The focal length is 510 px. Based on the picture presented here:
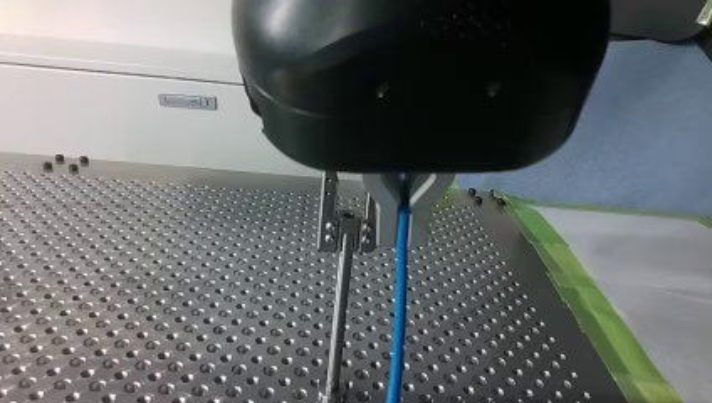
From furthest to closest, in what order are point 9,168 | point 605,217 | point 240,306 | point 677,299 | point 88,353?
point 605,217 > point 9,168 > point 677,299 > point 240,306 > point 88,353

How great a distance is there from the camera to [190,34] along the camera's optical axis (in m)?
1.26

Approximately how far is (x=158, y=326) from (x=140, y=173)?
12.35 inches

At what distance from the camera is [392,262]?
48.4 cm

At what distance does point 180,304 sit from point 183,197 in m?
0.21

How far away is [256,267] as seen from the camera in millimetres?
448

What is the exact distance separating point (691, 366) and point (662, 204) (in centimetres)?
48.6

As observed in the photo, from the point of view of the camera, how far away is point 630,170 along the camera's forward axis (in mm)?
859

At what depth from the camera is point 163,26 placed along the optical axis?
125.3 cm

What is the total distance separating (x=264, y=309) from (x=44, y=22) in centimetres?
120.7

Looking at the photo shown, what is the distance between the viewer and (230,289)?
1.354 ft

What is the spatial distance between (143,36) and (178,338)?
112.6 cm

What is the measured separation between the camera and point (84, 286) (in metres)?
0.40

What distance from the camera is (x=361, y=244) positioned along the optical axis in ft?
0.89

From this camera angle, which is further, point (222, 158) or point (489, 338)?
point (222, 158)

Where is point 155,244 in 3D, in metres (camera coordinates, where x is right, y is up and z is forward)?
(-0.190, -0.025, 0.471)

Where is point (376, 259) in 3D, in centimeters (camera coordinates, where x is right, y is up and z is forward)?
(1.4, -4.0, 48.8)

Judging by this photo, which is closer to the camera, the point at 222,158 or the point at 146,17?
the point at 222,158

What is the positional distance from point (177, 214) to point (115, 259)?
0.10 m

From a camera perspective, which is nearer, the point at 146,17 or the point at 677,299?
the point at 677,299

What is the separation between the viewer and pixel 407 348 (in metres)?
0.37

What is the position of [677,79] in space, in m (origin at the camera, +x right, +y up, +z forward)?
(0.609, 0.266, 0.987)

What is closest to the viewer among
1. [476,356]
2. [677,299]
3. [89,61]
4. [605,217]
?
[476,356]
